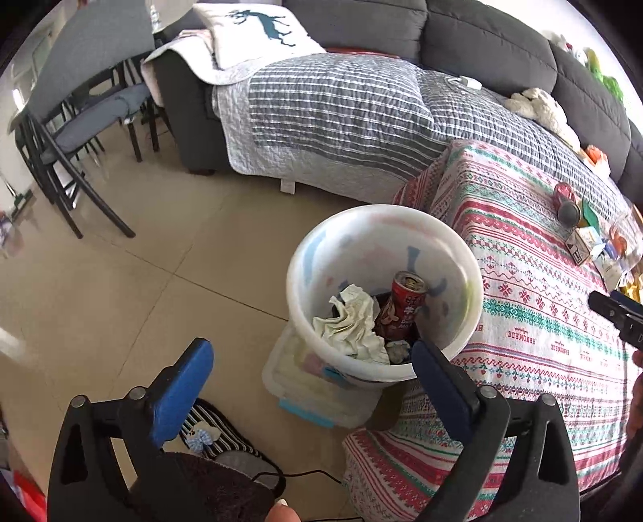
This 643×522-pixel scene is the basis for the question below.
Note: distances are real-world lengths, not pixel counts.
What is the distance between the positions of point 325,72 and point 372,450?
0.702m

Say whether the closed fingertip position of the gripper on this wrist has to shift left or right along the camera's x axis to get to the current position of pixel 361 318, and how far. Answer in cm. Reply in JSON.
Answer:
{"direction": "right", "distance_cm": 5.1}

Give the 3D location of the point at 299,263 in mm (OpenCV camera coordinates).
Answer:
(-16, -7, 242)

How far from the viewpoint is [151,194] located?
770mm

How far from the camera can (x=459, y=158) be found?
1.129 ft

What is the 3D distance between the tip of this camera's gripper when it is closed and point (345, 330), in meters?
0.140

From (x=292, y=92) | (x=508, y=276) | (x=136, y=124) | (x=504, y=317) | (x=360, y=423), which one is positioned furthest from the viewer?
(x=136, y=124)

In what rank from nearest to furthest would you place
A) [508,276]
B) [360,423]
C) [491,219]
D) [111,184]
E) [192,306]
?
[508,276]
[491,219]
[360,423]
[192,306]
[111,184]

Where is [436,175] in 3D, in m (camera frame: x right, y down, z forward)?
(0.247, -0.192, 0.431)

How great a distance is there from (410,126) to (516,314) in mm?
415

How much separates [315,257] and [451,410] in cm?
21.8

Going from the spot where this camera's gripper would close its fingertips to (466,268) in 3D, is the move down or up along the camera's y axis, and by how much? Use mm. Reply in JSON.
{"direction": "up", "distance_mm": 36}

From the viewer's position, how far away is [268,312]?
530mm

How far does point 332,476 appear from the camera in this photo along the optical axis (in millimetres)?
345

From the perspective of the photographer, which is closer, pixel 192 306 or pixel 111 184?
pixel 192 306

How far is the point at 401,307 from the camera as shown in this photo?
299mm

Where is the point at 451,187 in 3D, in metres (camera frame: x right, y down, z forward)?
(0.237, -0.144, 0.365)

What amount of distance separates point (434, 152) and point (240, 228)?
1.720 feet

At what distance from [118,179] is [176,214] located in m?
0.602

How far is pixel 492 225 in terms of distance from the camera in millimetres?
251

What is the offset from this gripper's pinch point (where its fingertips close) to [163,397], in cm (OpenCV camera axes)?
(-5.1, 0.8, -6.7)

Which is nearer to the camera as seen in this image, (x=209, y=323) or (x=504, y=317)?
(x=504, y=317)

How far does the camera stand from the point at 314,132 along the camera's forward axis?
514mm

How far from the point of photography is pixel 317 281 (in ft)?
0.952

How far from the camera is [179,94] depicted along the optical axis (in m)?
0.510

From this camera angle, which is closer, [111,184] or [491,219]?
[491,219]

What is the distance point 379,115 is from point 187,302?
608 millimetres
